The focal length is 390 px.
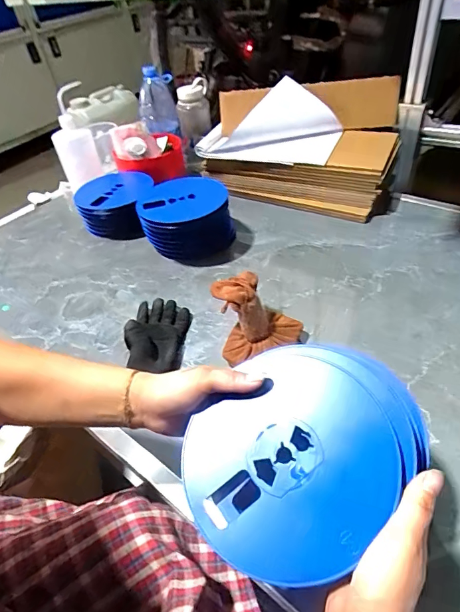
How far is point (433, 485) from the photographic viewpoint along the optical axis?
0.945 ft

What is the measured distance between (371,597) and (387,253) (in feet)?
1.951

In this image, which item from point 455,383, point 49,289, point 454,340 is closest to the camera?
point 455,383

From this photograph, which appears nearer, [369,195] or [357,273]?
[357,273]

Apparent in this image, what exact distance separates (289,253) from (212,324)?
0.782 ft

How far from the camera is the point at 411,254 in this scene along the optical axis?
726 millimetres

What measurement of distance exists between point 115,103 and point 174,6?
0.799 meters

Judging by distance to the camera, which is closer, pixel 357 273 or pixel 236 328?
pixel 236 328

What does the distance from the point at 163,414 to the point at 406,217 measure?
0.689 meters

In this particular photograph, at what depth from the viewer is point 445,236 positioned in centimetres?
75.4

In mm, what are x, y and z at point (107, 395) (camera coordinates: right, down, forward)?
(-114, 83, 366)

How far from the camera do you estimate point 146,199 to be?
80.1cm

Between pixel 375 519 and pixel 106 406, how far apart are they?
0.799 feet

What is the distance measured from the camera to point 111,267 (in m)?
0.791

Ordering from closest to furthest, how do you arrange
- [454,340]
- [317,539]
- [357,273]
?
1. [317,539]
2. [454,340]
3. [357,273]

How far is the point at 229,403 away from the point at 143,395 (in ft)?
0.261

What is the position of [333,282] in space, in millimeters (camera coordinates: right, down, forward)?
(182, -41, 692)

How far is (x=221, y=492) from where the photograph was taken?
33.1 centimetres

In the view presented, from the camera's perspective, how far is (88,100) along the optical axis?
1905 millimetres

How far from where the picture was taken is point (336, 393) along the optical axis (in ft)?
1.113

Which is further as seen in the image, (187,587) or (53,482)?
(53,482)

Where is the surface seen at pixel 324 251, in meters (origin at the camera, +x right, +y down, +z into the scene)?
(0.181, -0.105, 0.761)

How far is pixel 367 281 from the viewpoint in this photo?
0.680 meters
